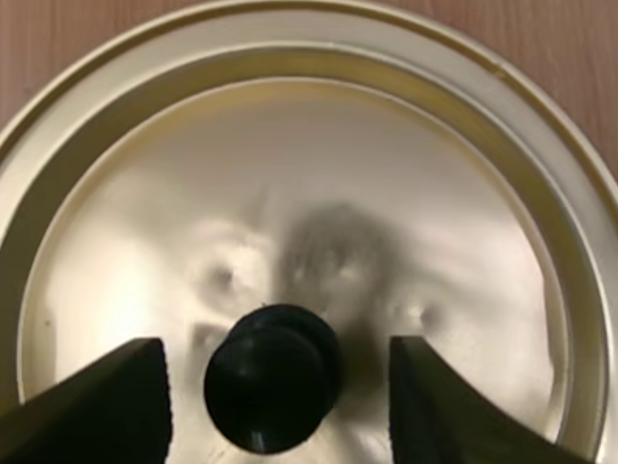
the camera and point x=534, y=408 more than 24 cm apart?
1. Yes
2. No
2. No
What distance is the black knob near x=271, y=383 from the camera at?
1. 11.0 cm
2. 6.9 cm
1. 11.0 cm
Find the real distance, not the image one, between the black knob near x=271, y=383 and point x=615, y=324.
1. 7.5 cm
2. 5.2 cm
1. 7.5 cm
